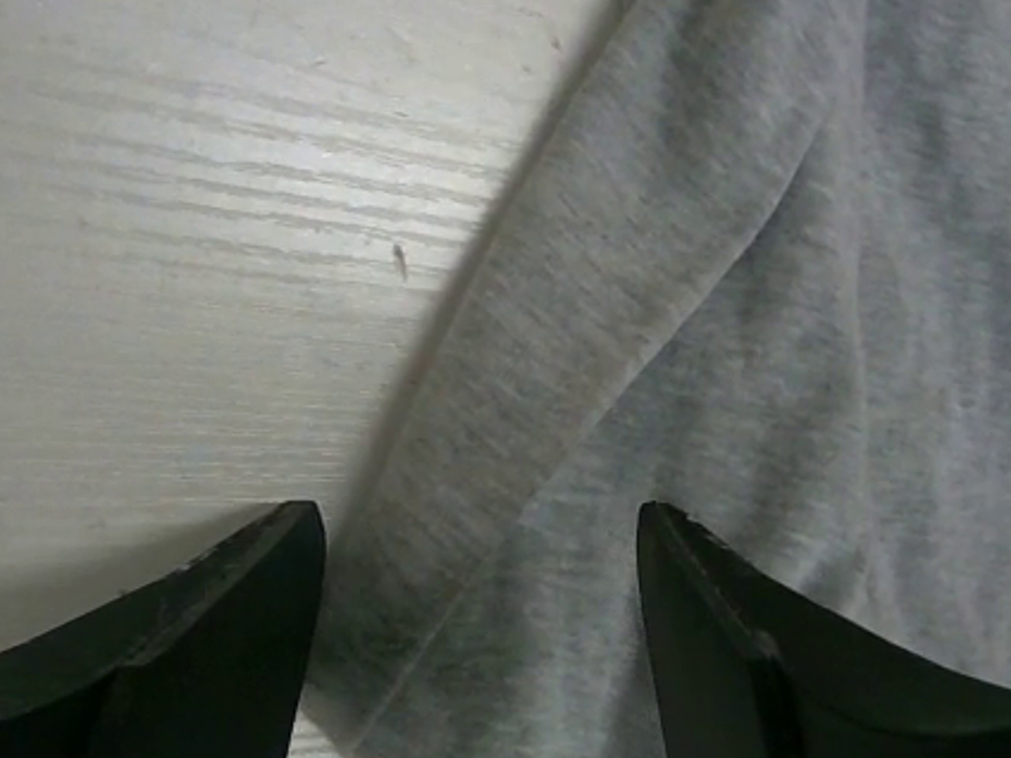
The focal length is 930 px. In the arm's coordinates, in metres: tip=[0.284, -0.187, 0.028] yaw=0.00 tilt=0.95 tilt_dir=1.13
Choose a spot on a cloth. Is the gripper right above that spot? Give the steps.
Cloth: pixel (804, 289)
Spot straight below the gripper: (467, 522)
Offset right in the image ≈ 0.071 m
Offset up in the image ≈ 0.039 m
Image right, in the arm's axes = (cos(yaw), sin(yaw)) = (cos(0.00), sin(0.00)) = (1.000, 0.000)
Image up, in the arm's axes = (-sin(yaw), cos(yaw)) = (0.000, 1.000)
Move = offset right × image right + offset up × image up = 0.071 × (1.000, 0.000) + 0.039 × (0.000, 1.000) = (0.071, 0.039) m
Target = tip + move = (0.284, -0.187) + (0.071, 0.039) = (0.355, -0.148) m
Distance to move = √(0.071² + 0.039²) = 0.081 m
Lined up (within 0.02 m)? 0.081 ≥ 0.02, so no
